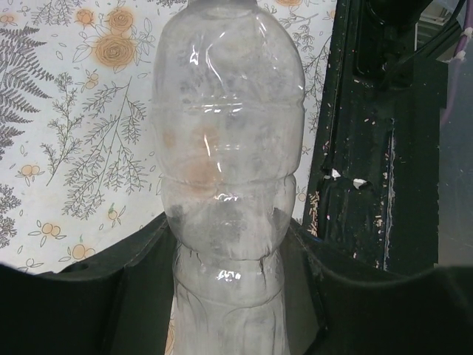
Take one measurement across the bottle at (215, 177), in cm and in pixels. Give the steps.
Physical size ≈ 4.7 cm
Edge pixels: (163, 177), (293, 177)
Apparent size = 293 - 163 = 130 px
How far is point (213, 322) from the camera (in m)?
0.107
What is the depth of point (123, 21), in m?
0.325
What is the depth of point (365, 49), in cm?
34.2
